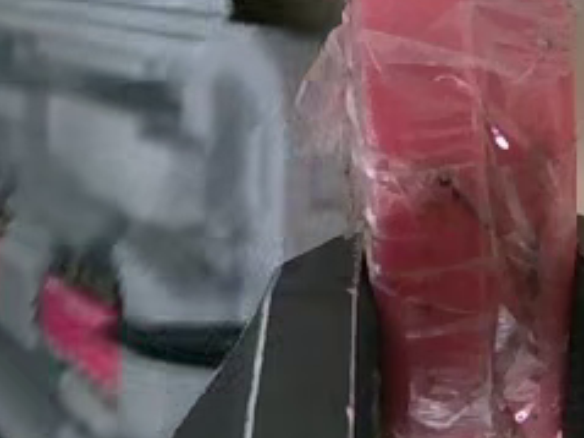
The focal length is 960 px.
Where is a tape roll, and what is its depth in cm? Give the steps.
Pixel: (450, 101)
Endpoints: (350, 181), (575, 181)
Apparent size = 575 − 350 = 225 px
Real size ≈ 1.8 cm
Depth = focal length × real size ÷ apparent size = 960 × 1.8 ÷ 225 = 7.7 cm
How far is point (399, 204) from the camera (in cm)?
7.6
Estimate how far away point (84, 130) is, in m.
0.226
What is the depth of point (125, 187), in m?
0.211
